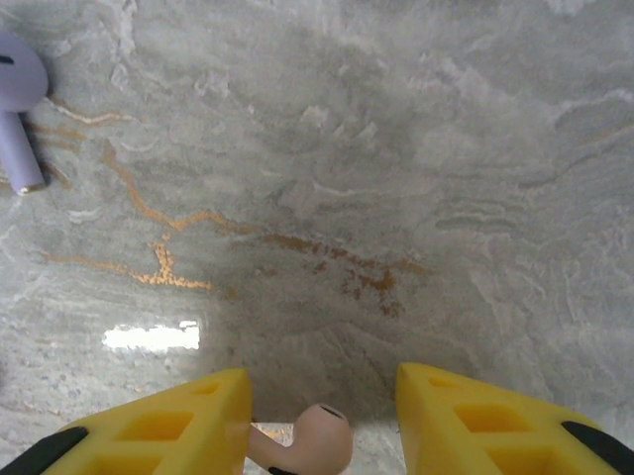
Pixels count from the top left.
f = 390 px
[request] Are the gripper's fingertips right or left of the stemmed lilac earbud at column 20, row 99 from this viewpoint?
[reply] right
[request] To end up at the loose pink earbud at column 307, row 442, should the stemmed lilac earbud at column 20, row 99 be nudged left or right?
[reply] right
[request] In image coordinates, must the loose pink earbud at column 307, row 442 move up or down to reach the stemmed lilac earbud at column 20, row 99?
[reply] up
